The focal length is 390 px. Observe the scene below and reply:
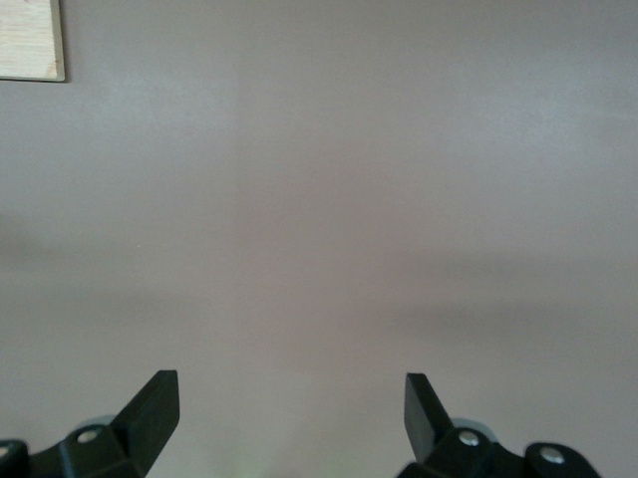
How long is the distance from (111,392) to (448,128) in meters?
0.638

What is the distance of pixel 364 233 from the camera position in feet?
1.793

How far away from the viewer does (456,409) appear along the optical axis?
1.966 feet

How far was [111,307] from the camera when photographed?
571mm

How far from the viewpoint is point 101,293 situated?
0.566 metres

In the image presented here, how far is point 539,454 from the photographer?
96 mm

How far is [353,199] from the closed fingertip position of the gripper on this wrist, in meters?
0.395

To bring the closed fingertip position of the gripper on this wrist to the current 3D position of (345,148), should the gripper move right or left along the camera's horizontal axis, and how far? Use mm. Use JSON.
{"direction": "right", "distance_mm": 43}

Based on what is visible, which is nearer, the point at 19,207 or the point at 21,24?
the point at 21,24

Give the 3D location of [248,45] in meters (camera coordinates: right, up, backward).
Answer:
(-0.095, 0.255, -0.500)

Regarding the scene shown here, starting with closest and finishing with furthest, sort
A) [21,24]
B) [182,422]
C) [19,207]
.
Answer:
1. [21,24]
2. [19,207]
3. [182,422]

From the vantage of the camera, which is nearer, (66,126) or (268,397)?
(66,126)

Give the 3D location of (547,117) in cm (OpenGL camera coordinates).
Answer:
(30.4, 16.6, -51.4)

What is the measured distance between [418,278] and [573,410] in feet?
1.096

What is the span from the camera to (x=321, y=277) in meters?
0.559

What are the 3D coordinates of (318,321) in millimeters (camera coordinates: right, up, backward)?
(-5, -120, -573)

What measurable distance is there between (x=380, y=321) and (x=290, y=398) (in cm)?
18.7

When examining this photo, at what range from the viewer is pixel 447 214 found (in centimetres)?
54.1

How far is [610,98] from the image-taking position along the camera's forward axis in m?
0.509

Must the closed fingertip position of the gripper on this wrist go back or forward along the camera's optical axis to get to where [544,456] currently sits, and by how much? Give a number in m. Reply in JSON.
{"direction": "back", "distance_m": 0.069}

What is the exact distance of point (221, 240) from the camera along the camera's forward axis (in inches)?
21.64

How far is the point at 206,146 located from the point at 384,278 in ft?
1.014

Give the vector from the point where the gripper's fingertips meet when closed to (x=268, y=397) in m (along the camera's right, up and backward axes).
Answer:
(-0.071, -0.185, -0.434)

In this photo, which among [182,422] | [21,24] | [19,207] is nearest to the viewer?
[21,24]

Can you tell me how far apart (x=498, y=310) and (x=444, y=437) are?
0.513m

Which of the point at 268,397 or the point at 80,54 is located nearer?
the point at 80,54

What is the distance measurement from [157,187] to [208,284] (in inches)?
6.09
